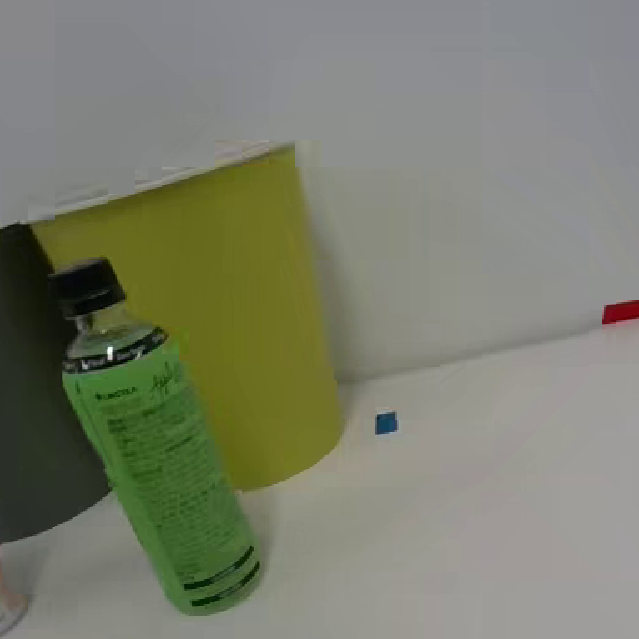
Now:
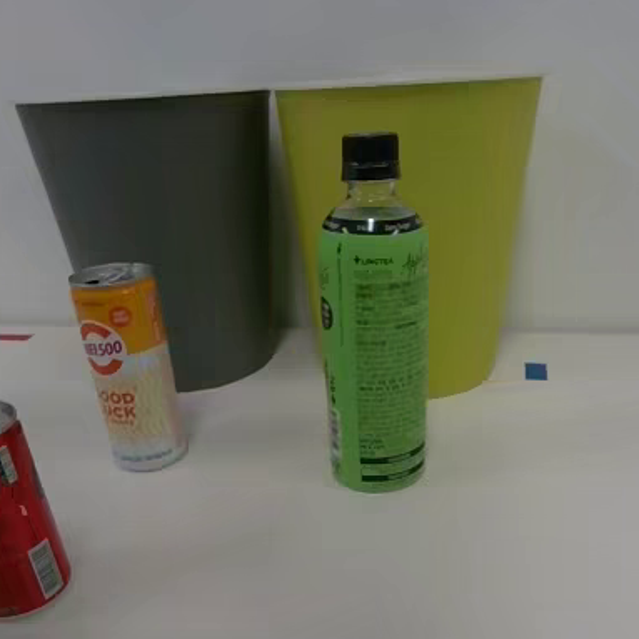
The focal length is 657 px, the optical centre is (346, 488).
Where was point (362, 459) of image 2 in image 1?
[185, 586]
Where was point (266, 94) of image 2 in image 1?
[27, 223]
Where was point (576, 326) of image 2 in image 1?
[426, 361]
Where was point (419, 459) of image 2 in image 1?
[250, 567]
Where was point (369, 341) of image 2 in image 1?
[144, 471]
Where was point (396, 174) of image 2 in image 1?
[121, 297]
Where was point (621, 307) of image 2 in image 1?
[464, 333]
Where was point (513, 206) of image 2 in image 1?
[301, 274]
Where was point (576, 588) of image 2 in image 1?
out of view
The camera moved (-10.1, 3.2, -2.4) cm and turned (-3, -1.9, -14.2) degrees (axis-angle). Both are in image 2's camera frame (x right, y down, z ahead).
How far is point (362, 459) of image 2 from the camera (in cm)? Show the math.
Same point in image 1: (185, 586)
Lens distortion: small
Without the rotation = (185, 586) rotated by (3, 1.9, 14.2) degrees = (194, 512)
Shift in x = 194 - 362 = -168 px
Pixels from centre = 194 - 346 = -152 px
Depth = (focal length * move right - pixels from centre * move ahead) / shift = (657 * (-10.1) - (-152) * (-2.4)) / (-168) = (-6635.7 - 364.8) / (-168) = -7000.5 / (-168) = 41.7 cm
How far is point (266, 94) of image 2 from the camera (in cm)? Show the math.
Same point in image 1: (27, 223)
Lens distortion: small
Without the rotation = (27, 223) rotated by (3, 1.9, 14.2) degrees = (125, 117)
Shift in x = 125 - 266 = -141 px
Pixels from centre = 125 - 346 = -221 px
Depth = (focal length * move right - pixels from centre * move ahead) / shift = (657 * (-10.1) - (-221) * (-2.4)) / (-141) = (-6635.7 - 530.4) / (-141) = -7166.1 / (-141) = 50.8 cm
